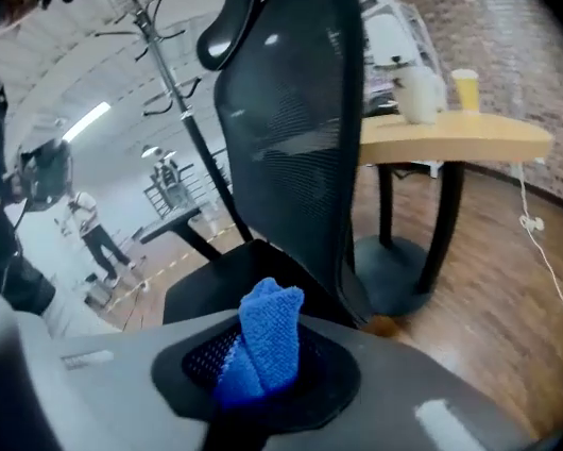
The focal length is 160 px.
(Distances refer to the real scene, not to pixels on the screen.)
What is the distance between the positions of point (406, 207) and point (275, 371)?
1.553 meters

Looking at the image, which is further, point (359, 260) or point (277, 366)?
point (359, 260)

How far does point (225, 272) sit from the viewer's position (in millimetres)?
504

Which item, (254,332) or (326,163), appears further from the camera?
(326,163)

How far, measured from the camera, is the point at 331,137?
15.6 cm

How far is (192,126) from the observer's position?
484 mm

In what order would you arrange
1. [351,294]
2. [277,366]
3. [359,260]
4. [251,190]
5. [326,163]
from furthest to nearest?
[359,260] → [251,190] → [351,294] → [326,163] → [277,366]

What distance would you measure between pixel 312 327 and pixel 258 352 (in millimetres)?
33

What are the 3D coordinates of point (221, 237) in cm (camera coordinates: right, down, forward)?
(-69.1, 14.0, 176.1)

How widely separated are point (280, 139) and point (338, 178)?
0.119m

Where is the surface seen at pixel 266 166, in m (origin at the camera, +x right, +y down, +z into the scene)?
(-0.027, -0.111, 0.292)

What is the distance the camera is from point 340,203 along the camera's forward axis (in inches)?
6.99

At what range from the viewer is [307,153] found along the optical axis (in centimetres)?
19.7

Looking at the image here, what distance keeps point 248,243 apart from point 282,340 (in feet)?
1.818

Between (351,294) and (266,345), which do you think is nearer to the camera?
(266,345)

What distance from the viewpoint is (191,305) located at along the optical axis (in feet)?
1.354

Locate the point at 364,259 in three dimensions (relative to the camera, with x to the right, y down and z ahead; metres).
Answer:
(0.490, 0.191, 0.890)

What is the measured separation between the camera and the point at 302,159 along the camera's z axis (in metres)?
0.208

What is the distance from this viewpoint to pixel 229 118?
0.354 metres

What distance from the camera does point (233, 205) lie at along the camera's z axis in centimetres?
66.1

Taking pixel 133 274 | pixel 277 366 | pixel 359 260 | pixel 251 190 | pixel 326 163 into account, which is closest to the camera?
pixel 277 366
